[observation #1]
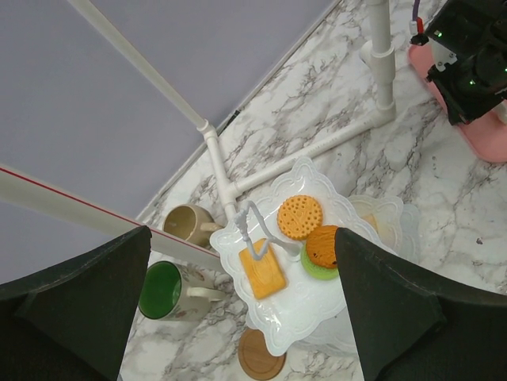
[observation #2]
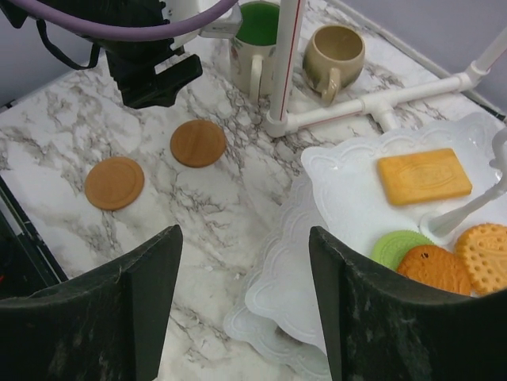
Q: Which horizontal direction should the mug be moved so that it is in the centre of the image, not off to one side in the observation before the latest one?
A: right
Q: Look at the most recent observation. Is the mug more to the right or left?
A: right
